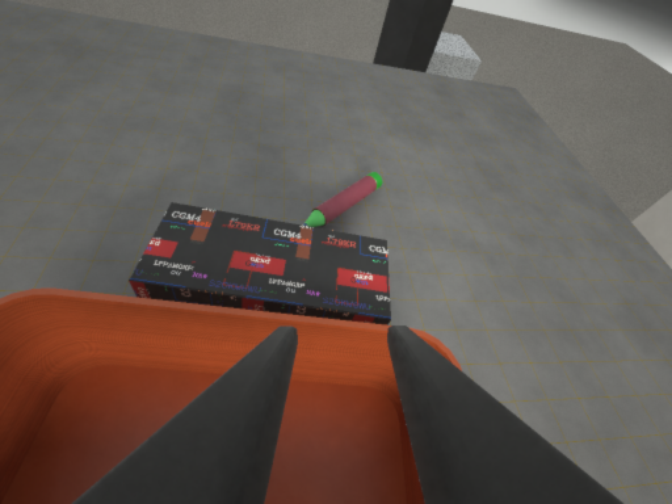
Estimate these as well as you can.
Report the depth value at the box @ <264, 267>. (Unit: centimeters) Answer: 18.3
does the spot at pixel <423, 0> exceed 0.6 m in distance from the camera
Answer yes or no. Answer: yes
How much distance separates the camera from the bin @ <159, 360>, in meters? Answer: 0.186
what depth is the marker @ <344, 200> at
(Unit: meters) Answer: 0.300
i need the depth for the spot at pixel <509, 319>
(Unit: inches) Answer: 10.7
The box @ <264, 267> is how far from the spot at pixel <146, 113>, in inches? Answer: 10.8
